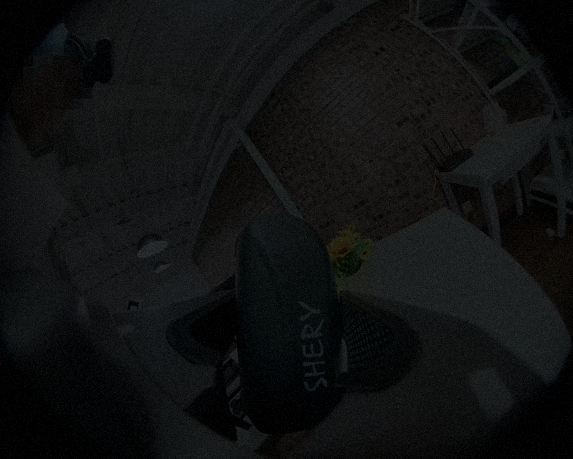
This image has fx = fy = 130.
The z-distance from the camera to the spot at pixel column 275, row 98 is 111 cm.
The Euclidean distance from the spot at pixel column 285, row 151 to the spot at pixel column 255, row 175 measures 52 cm.
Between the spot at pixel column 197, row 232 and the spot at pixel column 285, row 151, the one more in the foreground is the spot at pixel column 285, row 151.
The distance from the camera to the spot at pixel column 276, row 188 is 132 cm.
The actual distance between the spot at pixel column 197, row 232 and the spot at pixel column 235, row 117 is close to 302 cm.
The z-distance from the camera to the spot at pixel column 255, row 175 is 160 cm.
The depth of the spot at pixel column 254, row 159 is 134 cm.
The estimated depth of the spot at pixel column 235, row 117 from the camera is 145 cm.
